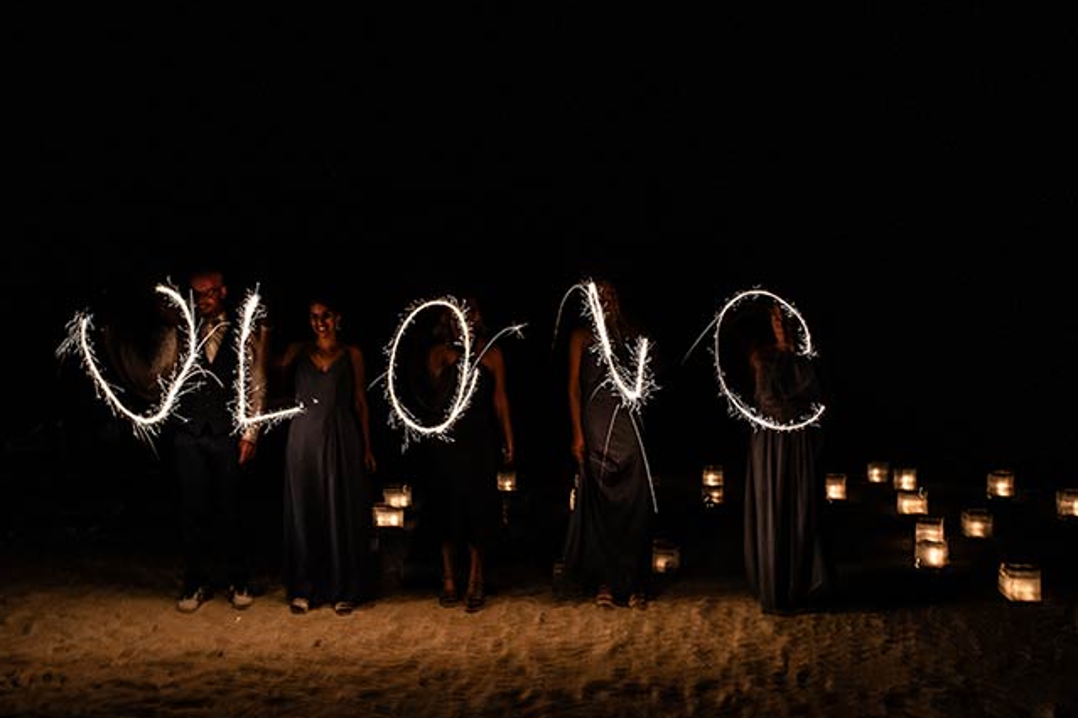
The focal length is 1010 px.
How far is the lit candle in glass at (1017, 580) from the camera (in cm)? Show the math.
Opposite edges: (997, 582), (1043, 582)
Real span ≈ 34.6 cm
Apparent span = 1043 − 997 = 46 px
Depth = focal length × real span ÷ apparent span = 1010 × 34.6 ÷ 46 = 759.7 cm
